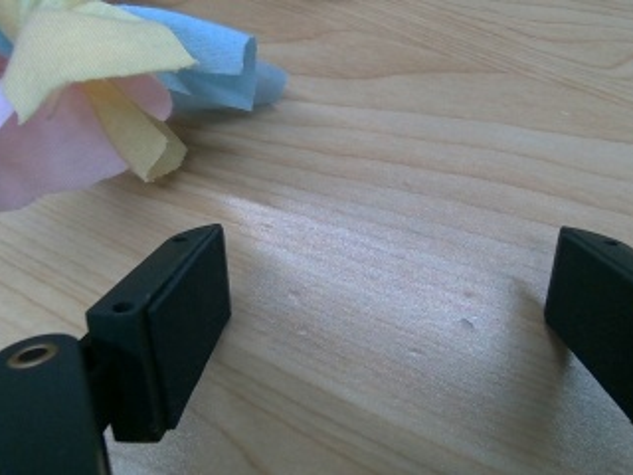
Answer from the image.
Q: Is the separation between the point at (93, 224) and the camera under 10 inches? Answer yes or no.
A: yes
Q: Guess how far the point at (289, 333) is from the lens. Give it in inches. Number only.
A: 3.9
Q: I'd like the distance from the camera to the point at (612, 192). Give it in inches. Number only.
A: 4.3
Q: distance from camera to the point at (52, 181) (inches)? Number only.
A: 3.8
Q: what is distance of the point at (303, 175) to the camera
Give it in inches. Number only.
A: 4.7
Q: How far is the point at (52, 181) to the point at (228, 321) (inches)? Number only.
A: 1.9
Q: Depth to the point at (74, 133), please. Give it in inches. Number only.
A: 3.7
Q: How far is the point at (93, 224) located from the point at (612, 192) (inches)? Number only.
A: 5.5
